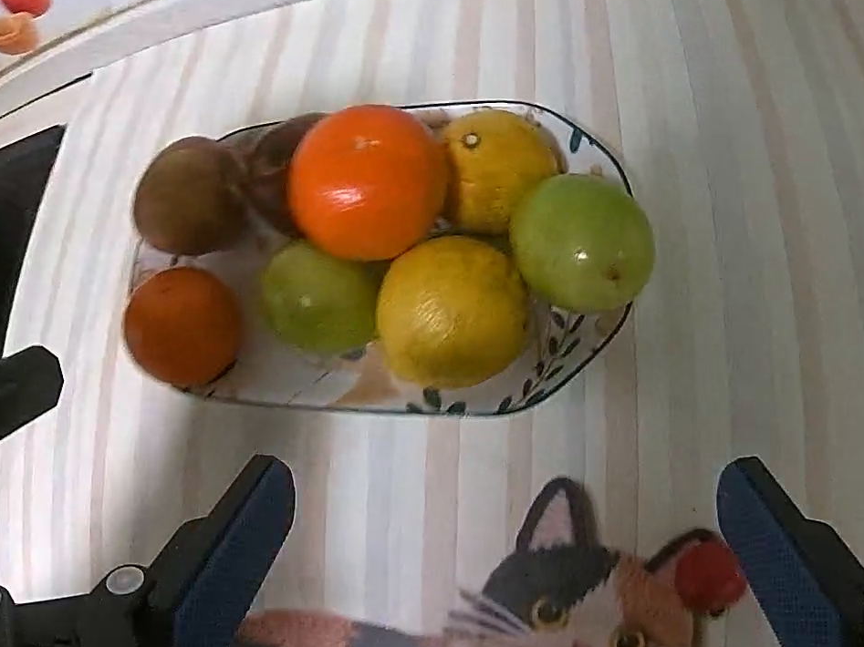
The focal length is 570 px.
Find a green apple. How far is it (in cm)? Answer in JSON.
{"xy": [580, 236], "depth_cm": 20.6}
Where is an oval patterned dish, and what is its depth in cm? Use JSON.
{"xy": [271, 372], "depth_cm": 26.7}
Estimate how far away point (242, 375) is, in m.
0.27
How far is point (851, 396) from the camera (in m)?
0.24
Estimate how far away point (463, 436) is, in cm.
25.9
